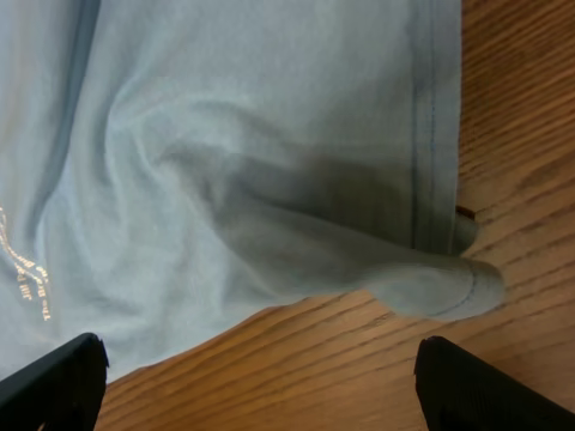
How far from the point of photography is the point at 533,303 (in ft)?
0.582

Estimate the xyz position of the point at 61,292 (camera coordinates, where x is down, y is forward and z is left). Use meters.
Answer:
(0.045, 0.218, 0.132)

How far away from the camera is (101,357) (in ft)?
0.299

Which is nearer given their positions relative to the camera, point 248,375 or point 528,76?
point 528,76

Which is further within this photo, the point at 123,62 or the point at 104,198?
the point at 104,198

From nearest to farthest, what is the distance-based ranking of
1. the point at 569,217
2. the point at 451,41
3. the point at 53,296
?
the point at 451,41 → the point at 569,217 → the point at 53,296

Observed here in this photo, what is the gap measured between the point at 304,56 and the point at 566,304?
153mm

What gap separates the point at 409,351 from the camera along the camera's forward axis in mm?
200

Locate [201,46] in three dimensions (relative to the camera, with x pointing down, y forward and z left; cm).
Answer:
(-6.6, 14.9, 3.4)

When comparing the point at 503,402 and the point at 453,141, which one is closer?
the point at 503,402

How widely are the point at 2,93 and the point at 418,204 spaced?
192 millimetres

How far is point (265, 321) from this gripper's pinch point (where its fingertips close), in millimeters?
114

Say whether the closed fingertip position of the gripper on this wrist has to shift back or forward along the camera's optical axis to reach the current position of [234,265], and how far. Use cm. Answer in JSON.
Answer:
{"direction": "forward", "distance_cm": 8.8}

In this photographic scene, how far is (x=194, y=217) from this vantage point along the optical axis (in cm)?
18.1

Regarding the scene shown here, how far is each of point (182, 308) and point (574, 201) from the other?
0.183 m

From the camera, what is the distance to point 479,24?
134mm

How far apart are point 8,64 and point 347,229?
166 millimetres

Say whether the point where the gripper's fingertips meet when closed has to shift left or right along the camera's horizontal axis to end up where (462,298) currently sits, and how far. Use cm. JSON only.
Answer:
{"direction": "right", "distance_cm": 7.6}

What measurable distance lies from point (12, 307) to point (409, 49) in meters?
0.262

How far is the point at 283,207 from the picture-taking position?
174mm

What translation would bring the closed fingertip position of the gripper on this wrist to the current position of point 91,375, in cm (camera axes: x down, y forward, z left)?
(0.2, -0.9, 3.8)

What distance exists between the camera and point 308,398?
0.227m

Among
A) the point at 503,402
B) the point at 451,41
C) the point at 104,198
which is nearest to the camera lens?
the point at 503,402

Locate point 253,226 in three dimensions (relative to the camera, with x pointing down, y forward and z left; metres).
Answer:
(0.005, 0.171, 0.015)

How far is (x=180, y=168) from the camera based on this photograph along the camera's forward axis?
0.568ft

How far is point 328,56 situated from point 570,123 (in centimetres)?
8.9

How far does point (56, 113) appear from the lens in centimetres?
17.0
